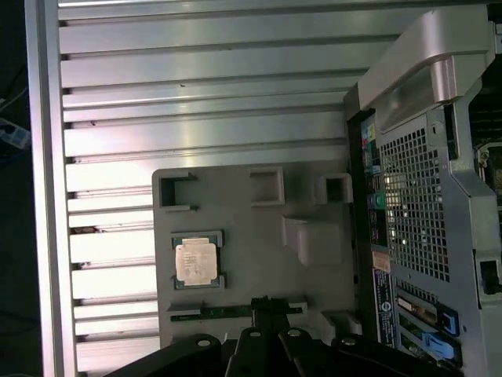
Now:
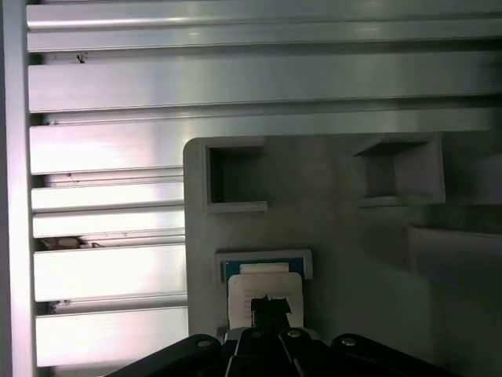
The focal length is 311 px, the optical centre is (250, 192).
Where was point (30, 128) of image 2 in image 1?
[66, 165]
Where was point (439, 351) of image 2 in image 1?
[301, 289]
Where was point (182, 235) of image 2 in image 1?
[152, 224]
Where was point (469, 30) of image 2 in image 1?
[321, 99]
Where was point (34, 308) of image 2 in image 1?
[70, 267]
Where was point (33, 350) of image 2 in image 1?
[71, 290]
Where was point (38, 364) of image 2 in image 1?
[74, 297]
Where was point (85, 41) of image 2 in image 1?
[96, 114]
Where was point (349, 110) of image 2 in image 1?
[249, 149]
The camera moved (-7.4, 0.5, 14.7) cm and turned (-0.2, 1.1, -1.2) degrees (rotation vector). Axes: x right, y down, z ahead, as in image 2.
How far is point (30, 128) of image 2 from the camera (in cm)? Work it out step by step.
Same point in image 1: (66, 165)
Lens distortion: small
With the camera's turn undone = (66, 165) rotated by (0.2, -1.1, 1.2) degrees = (58, 160)
Shift in y = 160 - 128 = 32 px
Pixels from centre = 160 - 192 = -32 px
Depth = (focal length · move down - pixels from centre · move ahead) / shift = (311 · 0.5 - (-32) · 14.7) / 32 = (155.5 - (-470.4)) / 32 = 625.9 / 32 = 19.6 cm
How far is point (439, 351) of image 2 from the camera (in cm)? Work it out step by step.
Same point in image 1: (301, 289)
Lens distortion: small
With the camera's turn undone = (301, 289) rotated by (0.2, -1.1, 1.2) degrees = (293, 289)
Shift in x = 293 - 439 = -146 px
Pixels from centre = 293 - 250 = 43 px
Depth = (focal length · move right - pixels from centre · move ahead) / shift = (311 · (-7.4) - 43 · 14.7) / (-146) = (-2301.4 - 632.1) / (-146) = -2933.5 / (-146) = 20.1 cm
